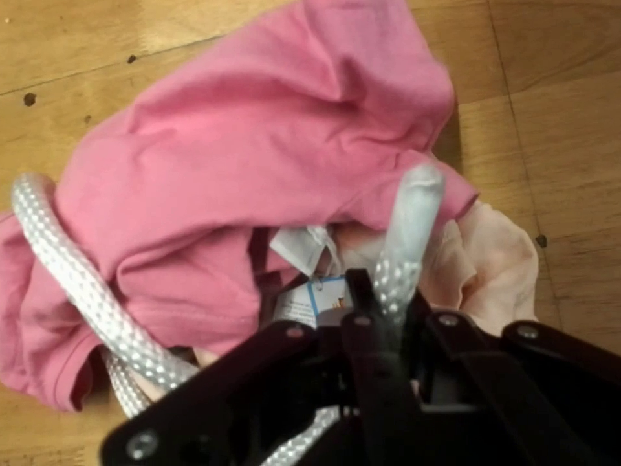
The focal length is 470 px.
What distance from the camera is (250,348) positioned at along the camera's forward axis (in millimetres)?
114

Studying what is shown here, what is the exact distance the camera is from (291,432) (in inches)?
4.73

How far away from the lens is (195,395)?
96 mm

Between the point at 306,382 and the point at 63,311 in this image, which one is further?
the point at 63,311

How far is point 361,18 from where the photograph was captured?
0.498ft

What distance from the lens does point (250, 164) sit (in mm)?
162

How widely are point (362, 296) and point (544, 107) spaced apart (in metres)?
0.168

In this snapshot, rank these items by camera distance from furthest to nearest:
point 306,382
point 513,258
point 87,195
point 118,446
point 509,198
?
point 509,198, point 513,258, point 87,195, point 306,382, point 118,446

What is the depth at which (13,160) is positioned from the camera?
30.8 centimetres

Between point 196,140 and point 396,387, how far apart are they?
0.120 metres

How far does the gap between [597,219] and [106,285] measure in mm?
226

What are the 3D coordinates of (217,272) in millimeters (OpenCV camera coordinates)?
(-33, 14, 168)

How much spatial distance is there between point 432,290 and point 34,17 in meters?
0.318

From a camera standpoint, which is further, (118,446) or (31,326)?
(31,326)

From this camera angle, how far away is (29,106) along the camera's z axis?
0.311m

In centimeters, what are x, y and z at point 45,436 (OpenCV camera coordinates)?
(-15.8, 12.1, 27.6)

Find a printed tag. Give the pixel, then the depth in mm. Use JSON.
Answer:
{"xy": [295, 305], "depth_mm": 190}

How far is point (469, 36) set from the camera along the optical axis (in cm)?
26.1
